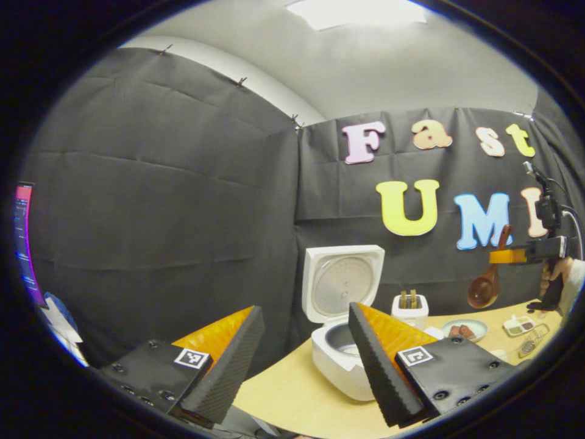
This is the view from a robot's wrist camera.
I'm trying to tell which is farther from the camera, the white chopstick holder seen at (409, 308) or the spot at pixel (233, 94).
The spot at pixel (233, 94).

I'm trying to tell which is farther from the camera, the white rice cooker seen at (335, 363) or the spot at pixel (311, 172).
The spot at pixel (311, 172).

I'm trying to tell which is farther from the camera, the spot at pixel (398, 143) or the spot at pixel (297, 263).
The spot at pixel (297, 263).

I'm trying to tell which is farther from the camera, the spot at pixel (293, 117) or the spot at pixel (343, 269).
The spot at pixel (293, 117).

